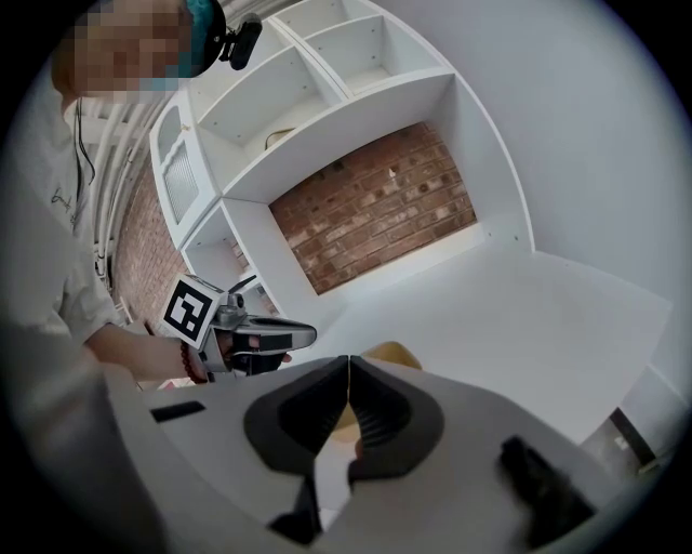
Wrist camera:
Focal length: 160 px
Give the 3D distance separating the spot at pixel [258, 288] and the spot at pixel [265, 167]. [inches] roughly 21.8 in
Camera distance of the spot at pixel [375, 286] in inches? roughly 24.5 in
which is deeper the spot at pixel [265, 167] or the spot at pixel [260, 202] the spot at pixel [260, 202]
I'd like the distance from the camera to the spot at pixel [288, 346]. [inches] roughly 7.5 in
